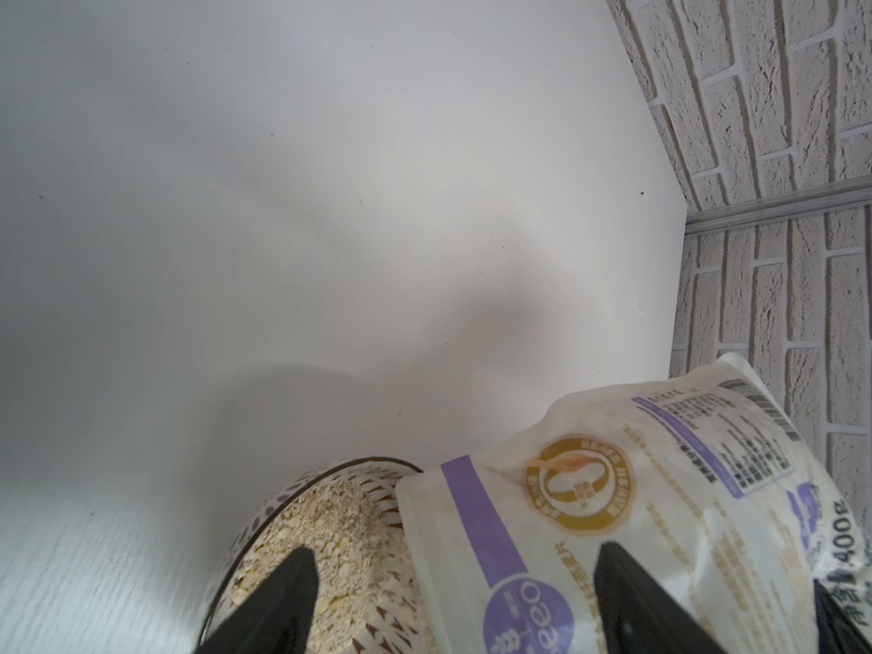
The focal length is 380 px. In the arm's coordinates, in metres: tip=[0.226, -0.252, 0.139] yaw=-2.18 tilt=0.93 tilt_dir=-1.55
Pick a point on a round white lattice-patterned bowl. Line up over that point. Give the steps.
Round white lattice-patterned bowl: pixel (273, 504)
Spot straight below the gripper: (320, 483)
Error right in the picture: about -0.017 m
Error up in the picture: about -0.003 m
Picture right, in the arm's axes = (cos(yaw), sin(yaw)) = (cos(-2.18), sin(-2.18)) = (-0.572, -0.820)
Picture up, in the arm's axes = (-sin(yaw), cos(yaw)) = (0.820, -0.572)
Move = error right * picture right + error up * picture up = -0.017 * (-0.572, -0.820) + (-0.003) * (0.820, -0.572) = (0.007, 0.016) m
Goal = tip + move = (0.226, -0.252) + (0.007, 0.016) = (0.233, -0.236) m
Distance to move = sqrt(0.007^2 + 0.016^2) = 0.017 m
Lined up before the move (within 0.02 m)? 0.017 < 0.02, so yes
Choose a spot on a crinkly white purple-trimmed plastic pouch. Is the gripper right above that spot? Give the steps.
Crinkly white purple-trimmed plastic pouch: pixel (659, 509)
Spot straight below the gripper: (320, 483)
Error right in the picture: about 0.081 m
Error up in the picture: about -0.007 m
Picture right, in the arm's axes = (cos(yaw), sin(yaw)) = (cos(-2.18), sin(-2.18)) = (-0.572, -0.820)
Picture up, in the arm's axes = (-sin(yaw), cos(yaw)) = (0.820, -0.572)
Move = error right * picture right + error up * picture up = 0.081 * (-0.572, -0.820) + (-0.007) * (0.820, -0.572) = (-0.052, -0.062) m
Goal = tip + move = (0.226, -0.252) + (-0.052, -0.062) = (0.174, -0.314) m
Distance to move = sqrt((-0.052)^2 + (-0.062)^2) = 0.081 m
Lined up (within 0.02 m)? 0.081 >= 0.02, so no
